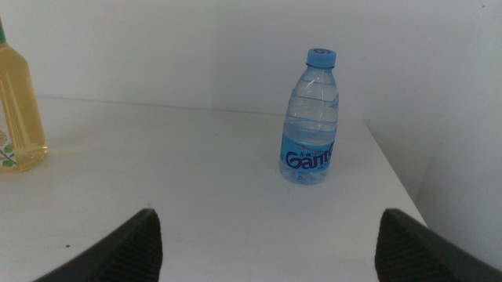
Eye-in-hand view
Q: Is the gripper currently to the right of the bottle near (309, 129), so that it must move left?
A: no
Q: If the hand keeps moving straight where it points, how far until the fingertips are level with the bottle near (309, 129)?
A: approx. 29.1 centimeters
